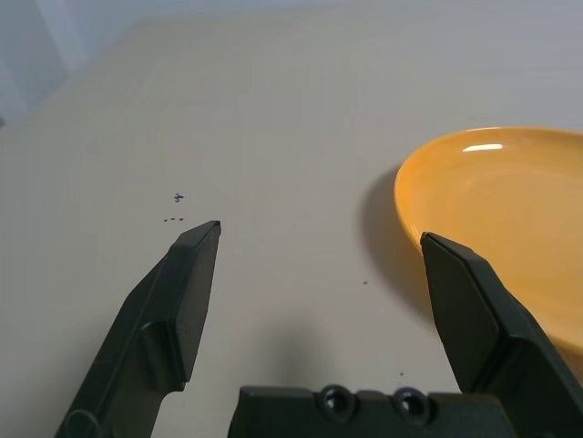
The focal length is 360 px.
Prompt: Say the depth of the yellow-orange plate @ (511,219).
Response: 0.225m.

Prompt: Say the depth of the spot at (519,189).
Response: 0.244m.

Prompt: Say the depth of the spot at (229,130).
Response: 0.350m.

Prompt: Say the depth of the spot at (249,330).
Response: 0.180m.

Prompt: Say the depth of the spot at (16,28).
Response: 0.494m.

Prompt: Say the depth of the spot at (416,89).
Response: 0.376m.

